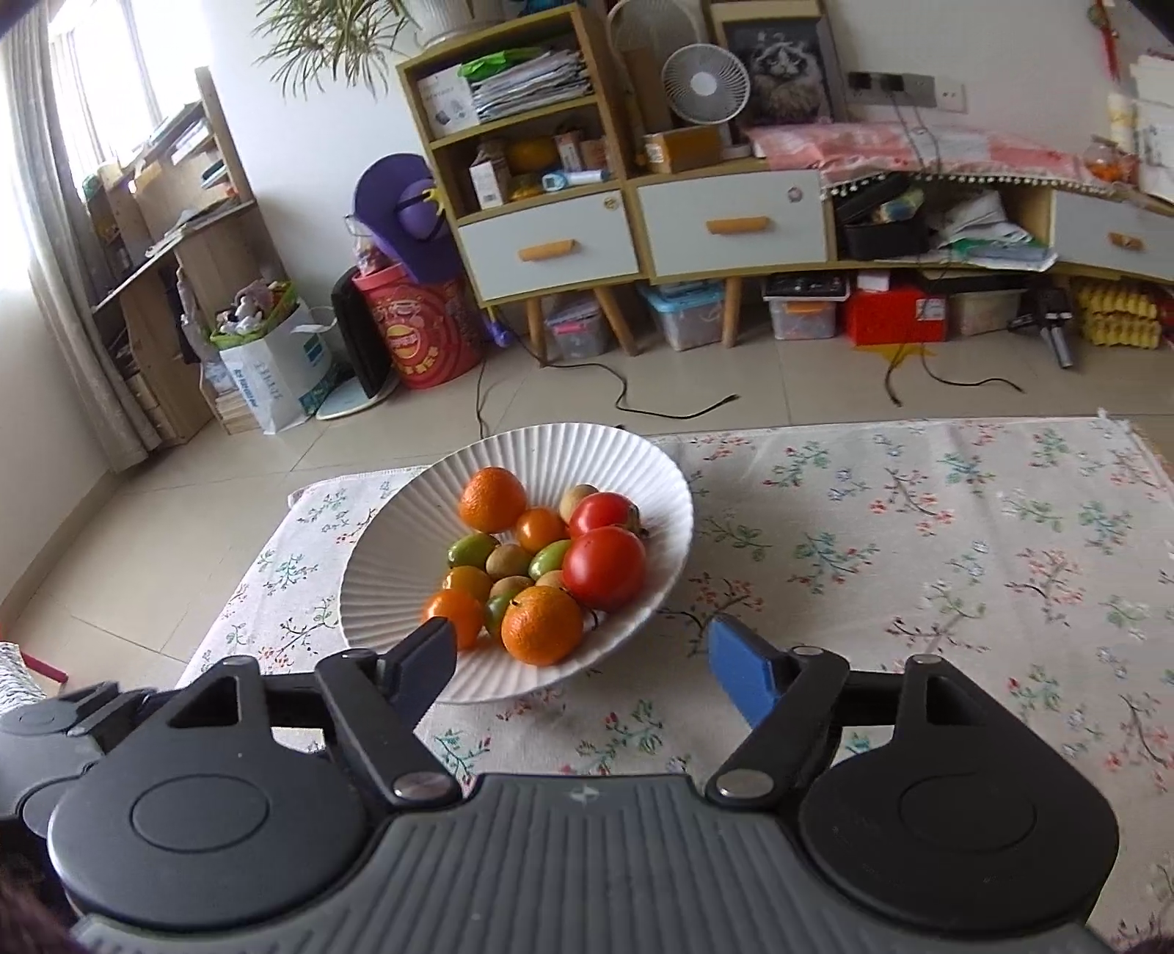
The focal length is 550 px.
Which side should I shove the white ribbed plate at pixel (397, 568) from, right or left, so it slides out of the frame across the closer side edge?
right
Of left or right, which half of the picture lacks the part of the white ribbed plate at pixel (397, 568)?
right
